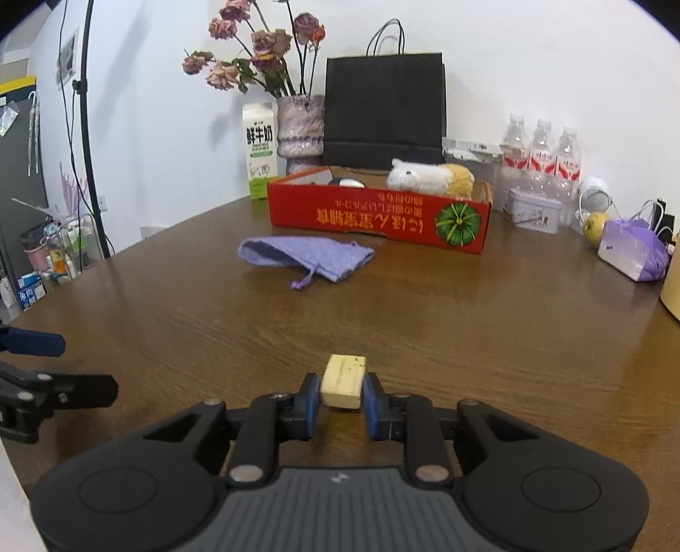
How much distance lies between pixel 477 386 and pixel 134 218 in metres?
1.511

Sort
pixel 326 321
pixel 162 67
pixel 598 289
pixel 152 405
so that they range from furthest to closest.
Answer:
pixel 162 67, pixel 598 289, pixel 326 321, pixel 152 405

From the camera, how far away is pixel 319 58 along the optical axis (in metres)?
0.612

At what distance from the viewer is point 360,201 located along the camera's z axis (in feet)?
1.346

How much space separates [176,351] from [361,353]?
14.5 cm

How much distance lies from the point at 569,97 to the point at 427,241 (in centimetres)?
53.2

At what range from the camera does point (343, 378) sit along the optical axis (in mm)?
153

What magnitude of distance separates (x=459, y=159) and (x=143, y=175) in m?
1.198

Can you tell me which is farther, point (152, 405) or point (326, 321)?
point (326, 321)

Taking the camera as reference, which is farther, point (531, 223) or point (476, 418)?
point (531, 223)

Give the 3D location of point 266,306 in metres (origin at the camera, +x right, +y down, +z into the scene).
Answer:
(-0.067, 0.001, 0.279)

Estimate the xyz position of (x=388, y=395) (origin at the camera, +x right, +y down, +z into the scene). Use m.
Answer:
(0.017, 0.032, 0.109)

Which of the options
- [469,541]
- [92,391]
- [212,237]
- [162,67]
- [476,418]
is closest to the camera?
[469,541]

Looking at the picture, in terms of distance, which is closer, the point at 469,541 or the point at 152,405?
the point at 469,541

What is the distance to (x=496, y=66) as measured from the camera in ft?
1.554

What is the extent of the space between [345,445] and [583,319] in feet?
0.880

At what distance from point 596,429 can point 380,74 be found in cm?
65.7

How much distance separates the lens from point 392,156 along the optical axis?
578 millimetres

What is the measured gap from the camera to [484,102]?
0.533m

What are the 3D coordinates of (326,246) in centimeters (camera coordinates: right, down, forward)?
(-1.6, -6.9, 36.0)

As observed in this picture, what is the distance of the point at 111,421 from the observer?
0.158 m

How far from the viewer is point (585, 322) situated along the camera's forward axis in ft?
0.806

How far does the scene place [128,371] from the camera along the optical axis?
0.662 feet
